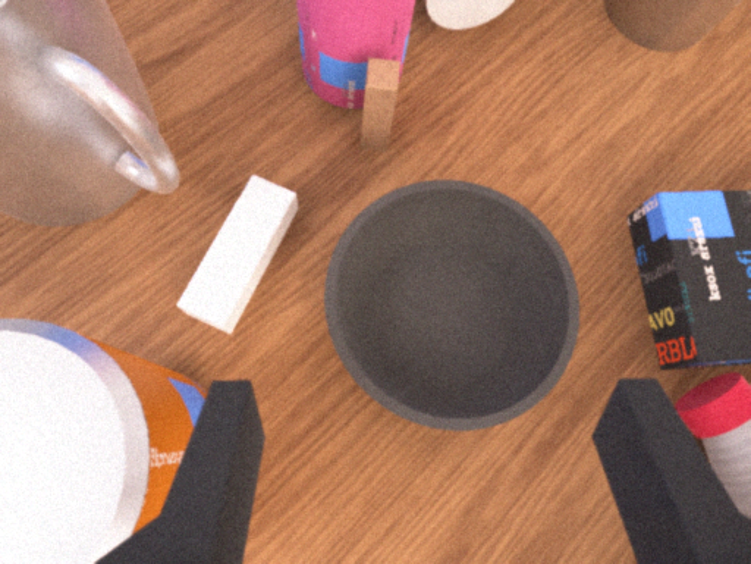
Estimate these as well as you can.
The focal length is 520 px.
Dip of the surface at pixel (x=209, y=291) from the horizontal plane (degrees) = 0
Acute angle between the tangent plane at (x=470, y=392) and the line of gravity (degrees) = 31
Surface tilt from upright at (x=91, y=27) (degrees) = 1
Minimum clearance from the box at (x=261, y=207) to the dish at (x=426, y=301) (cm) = 3.5
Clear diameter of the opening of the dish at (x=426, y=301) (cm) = 9.6
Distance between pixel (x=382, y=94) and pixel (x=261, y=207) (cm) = 7.3
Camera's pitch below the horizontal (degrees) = 73
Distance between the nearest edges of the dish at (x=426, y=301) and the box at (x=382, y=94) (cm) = 3.8
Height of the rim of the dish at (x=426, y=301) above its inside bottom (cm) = 3.1
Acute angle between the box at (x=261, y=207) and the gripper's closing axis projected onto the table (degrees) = 66
